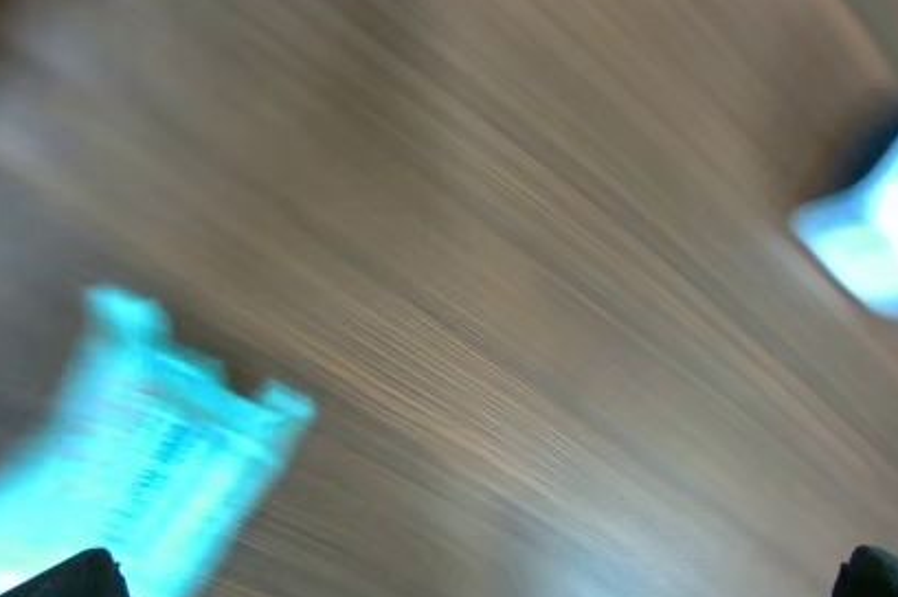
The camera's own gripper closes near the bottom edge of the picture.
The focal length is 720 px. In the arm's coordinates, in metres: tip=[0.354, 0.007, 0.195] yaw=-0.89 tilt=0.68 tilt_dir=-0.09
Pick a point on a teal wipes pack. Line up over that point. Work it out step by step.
Teal wipes pack: pixel (154, 462)
Spot straight below the gripper: (230, 434)
Error right in the picture ≈ -0.025 m
Error up in the picture ≈ -0.008 m
Picture right, in the arm's axes = (cos(yaw), sin(yaw)) = (cos(-0.89), sin(-0.89)) = (0.629, -0.777)
Picture up, in the arm's axes = (-sin(yaw), cos(yaw)) = (0.777, 0.629)
Move = error right × picture right + error up × picture up = -0.025 × (0.629, -0.777) + (-0.008) × (0.777, 0.629) = (-0.022, 0.014) m
Target = tip + move = (0.354, 0.007) + (-0.022, 0.014) = (0.332, 0.021) m
Distance to move = √((-0.022)² + 0.014²) = 0.026 m
Lined up before moving (within 0.02 m)? 0.026 ≥ 0.02, so no
